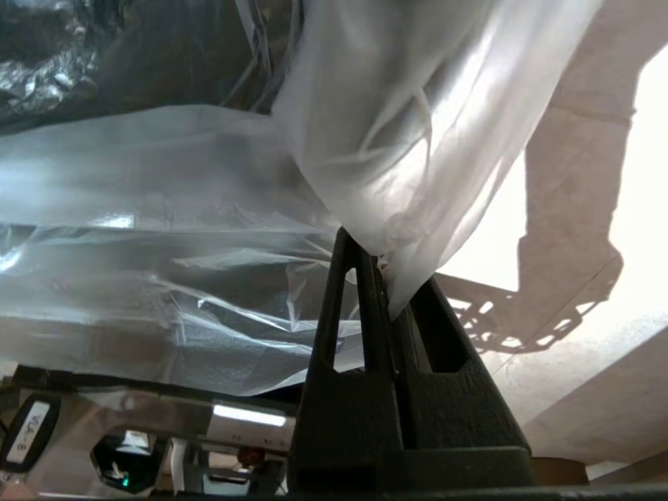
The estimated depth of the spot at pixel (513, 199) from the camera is 489 mm.
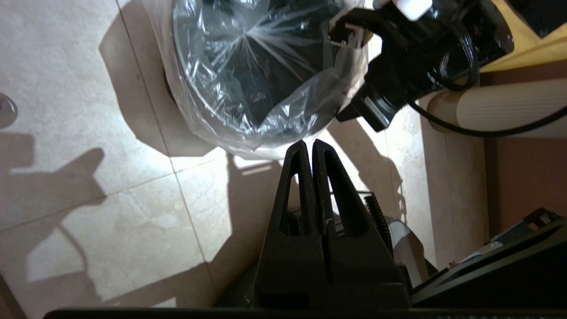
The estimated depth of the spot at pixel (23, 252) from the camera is 474 mm.
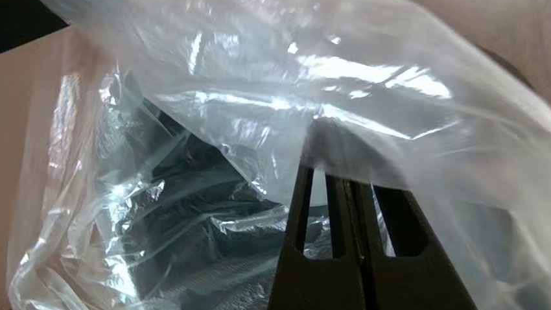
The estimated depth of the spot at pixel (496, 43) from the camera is 332 mm.
